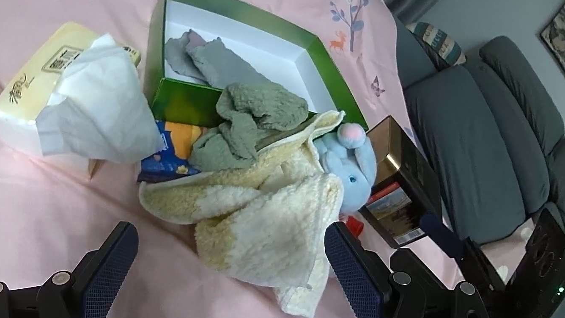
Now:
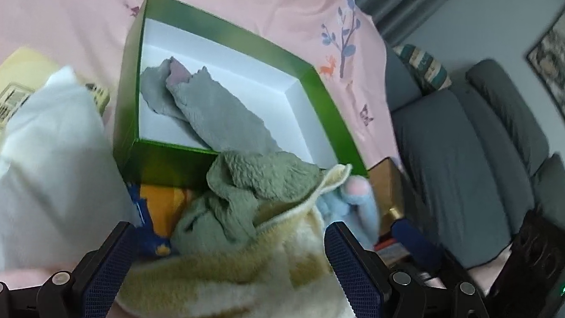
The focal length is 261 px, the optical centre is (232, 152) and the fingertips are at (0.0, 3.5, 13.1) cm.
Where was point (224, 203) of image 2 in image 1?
[229, 123]
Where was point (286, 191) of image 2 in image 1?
[278, 117]
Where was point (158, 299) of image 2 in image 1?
[175, 200]
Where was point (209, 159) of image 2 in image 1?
[218, 94]
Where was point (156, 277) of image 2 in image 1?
[175, 186]
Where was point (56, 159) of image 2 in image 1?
[101, 93]
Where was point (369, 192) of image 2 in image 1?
[366, 139]
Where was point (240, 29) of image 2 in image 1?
[251, 6]
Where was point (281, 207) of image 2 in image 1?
[279, 136]
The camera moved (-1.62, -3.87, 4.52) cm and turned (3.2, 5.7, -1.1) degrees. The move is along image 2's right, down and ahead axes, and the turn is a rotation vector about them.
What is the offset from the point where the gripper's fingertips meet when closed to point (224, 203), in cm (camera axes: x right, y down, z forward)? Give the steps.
Same point in image 1: (229, 123)
Lens distortion: small
Corrected for the turn = (229, 123) rotated by (-3.2, -5.7, 1.1) degrees = (203, 137)
Disparity in y = 137 - 203 = -66 px
Pixels from centre = 137 - 152 = -15 px
Depth = (focal length · move down - pixels from centre · move ahead) / disparity = (261 · (-3.87) - (-15) · 4.52) / (-66) = (-1010.07 - (-67.8)) / (-66) = -942.27 / (-66) = 14.3 cm
Right of the camera = (x - centre x) · depth / focal length = (224 - 232) · 14.3 / 261 = -0.4 cm
Down from the camera = (y - centre y) · depth / focal length = (203 - 152) · 14.3 / 261 = 2.8 cm
From the fingertips = (right, down, depth) - fingertips = (-0.4, 2.8, 14.3) - (0.0, 3.5, 13.1) = (-0.4, -0.7, 1.2) cm
If I closed now, would that point be between the fingertips? maybe
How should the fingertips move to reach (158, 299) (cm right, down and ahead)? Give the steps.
Same point in image 1: (175, 200)
Lens distortion: too large to triangulate
Depth ≈ 12.3 cm
Right of the camera ≈ -4.0 cm
Down from the camera ≈ 8.1 cm
From the fingertips = (right, down, depth) - fingertips = (-4.0, 8.1, 12.3) - (0.0, 3.5, 13.1) = (-4.0, 4.6, -0.8) cm
If I closed now, would that point be between the fingertips? no
